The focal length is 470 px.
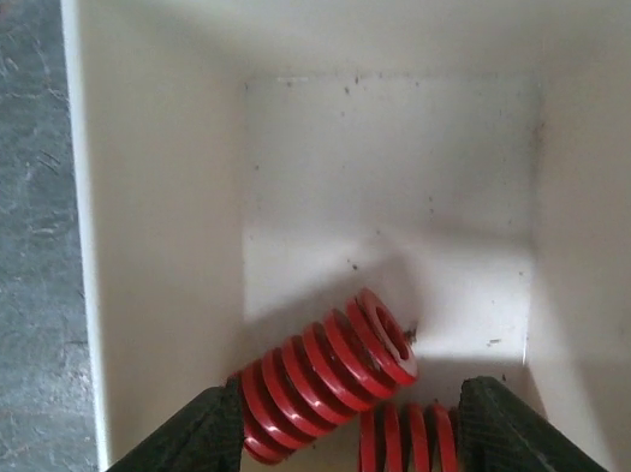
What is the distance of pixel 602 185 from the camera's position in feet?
0.36

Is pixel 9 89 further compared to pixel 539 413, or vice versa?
pixel 9 89

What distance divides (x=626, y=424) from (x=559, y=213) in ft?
0.19

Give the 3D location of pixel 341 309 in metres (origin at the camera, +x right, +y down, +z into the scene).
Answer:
(0.009, 0.024, 0.150)

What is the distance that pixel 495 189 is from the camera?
0.14 metres

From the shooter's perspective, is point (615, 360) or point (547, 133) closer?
point (615, 360)

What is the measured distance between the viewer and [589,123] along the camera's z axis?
115 millimetres

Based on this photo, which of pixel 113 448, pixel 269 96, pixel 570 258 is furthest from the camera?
pixel 269 96

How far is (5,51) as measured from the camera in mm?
157

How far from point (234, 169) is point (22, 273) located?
9.0cm

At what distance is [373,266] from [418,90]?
0.06 metres

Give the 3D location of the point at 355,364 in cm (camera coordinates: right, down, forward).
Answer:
(1.0, 3.3, 12.0)

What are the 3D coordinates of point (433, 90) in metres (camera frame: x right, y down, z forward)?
(0.035, -0.043, 0.136)

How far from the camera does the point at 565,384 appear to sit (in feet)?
0.41

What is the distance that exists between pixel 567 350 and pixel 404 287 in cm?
4.9

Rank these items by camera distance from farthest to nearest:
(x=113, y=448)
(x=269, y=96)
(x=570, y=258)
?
(x=269, y=96) > (x=570, y=258) > (x=113, y=448)

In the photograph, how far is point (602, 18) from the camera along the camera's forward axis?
93 millimetres

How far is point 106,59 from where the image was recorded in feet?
0.29

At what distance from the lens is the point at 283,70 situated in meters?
0.14

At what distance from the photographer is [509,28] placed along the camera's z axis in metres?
0.10

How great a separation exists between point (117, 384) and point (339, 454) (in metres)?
0.09

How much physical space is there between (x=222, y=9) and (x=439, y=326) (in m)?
0.11
